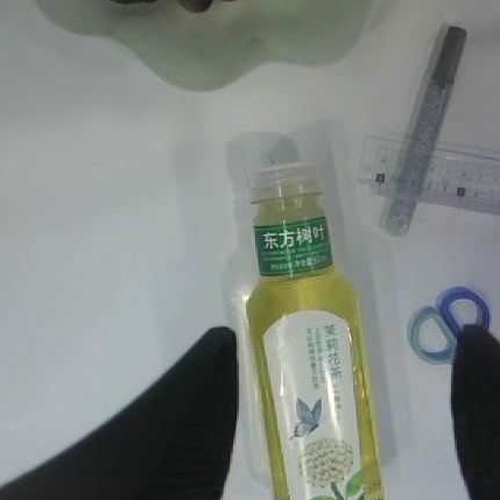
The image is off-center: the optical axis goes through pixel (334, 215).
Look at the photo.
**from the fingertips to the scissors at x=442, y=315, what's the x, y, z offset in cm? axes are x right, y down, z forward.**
6.5, 3.1, 23.7

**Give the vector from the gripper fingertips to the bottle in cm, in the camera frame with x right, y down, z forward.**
-1.8, 1.5, 16.8

